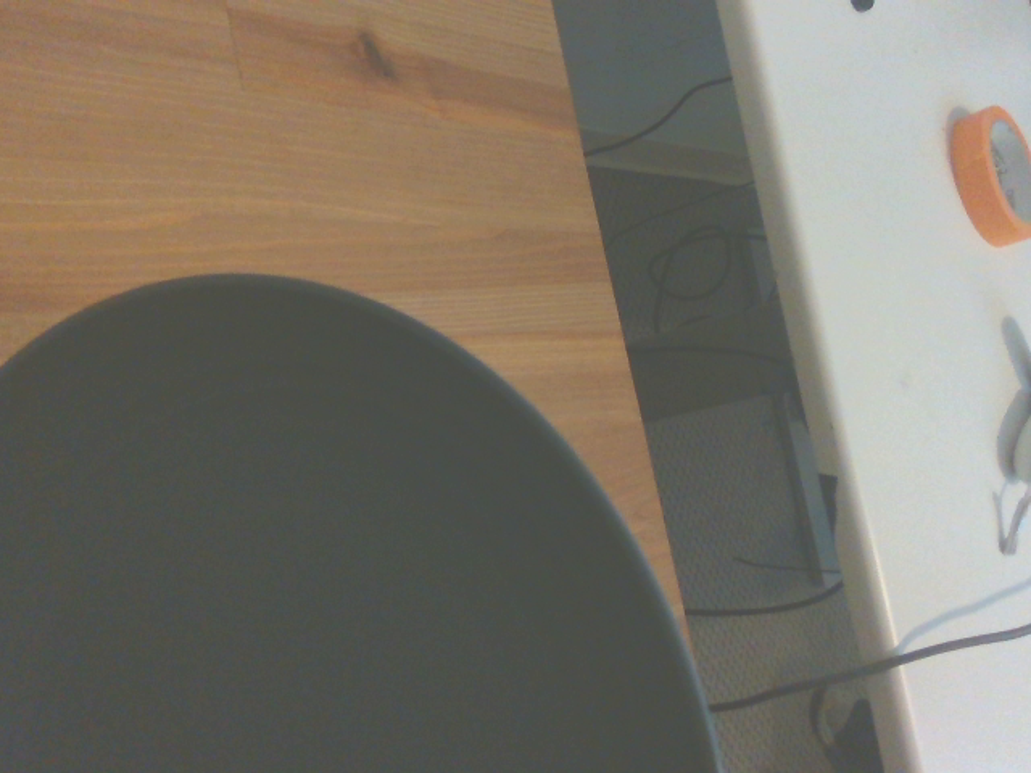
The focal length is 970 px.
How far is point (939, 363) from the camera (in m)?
0.651
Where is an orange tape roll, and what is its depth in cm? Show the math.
Location: (991, 168)
Endpoints: (989, 107), (989, 243)
Size in pixels = 243 - 107 = 136 px
Real size ≈ 10.4 cm
Distance from the camera = focal length * real size / size in pixels = 970 * 10.4 / 136 = 74.2 cm
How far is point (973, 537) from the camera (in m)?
0.630
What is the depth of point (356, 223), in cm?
37.9
